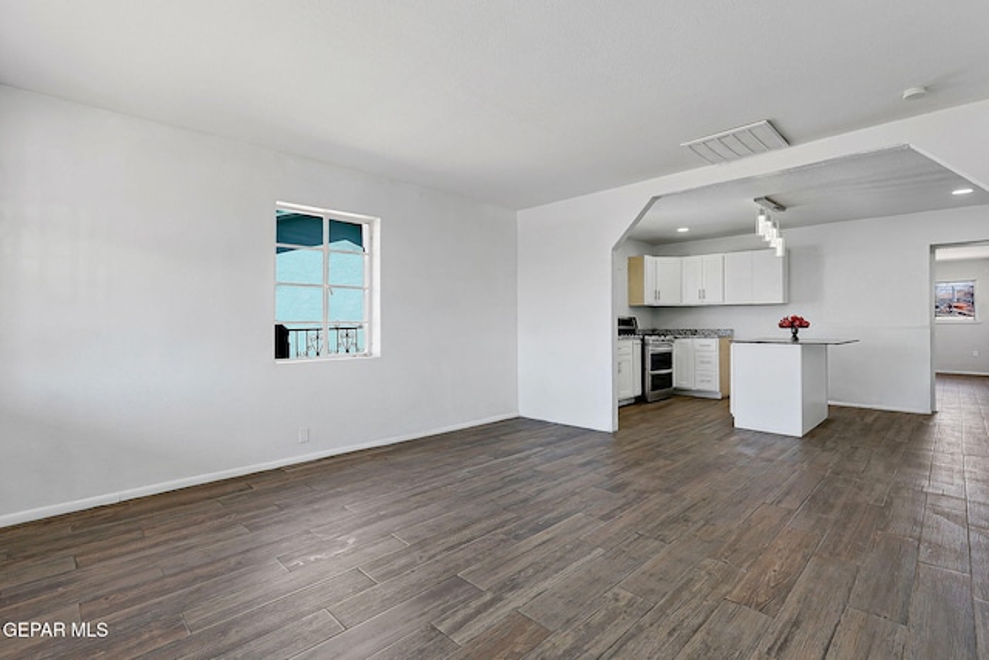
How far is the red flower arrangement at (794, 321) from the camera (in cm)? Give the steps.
Opposite edges: (778, 322), (810, 323)
True span: about 36.6 cm
Span in pixels = sqrt((810 - 778)^2 + (323 - 322)^2) = 32 px
Focal length: about 470 px
Distance = focal length * true span / span in pixels = 470 * 36.6 / 32 = 537.6 cm
